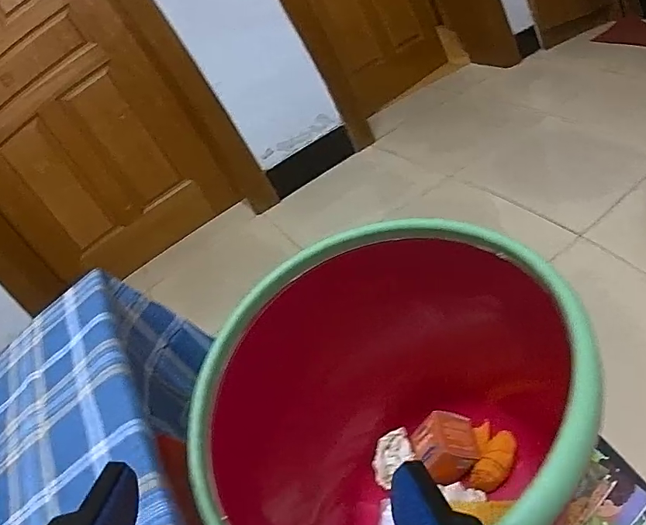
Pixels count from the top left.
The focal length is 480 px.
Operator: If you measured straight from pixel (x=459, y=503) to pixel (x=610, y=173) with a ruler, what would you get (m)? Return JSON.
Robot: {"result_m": 1.140}
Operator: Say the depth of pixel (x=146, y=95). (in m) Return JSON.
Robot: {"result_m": 1.583}
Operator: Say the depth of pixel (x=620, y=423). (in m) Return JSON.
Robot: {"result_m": 0.644}
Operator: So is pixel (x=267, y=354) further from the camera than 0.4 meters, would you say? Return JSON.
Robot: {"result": false}
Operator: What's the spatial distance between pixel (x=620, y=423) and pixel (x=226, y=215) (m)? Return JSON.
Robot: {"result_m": 1.529}
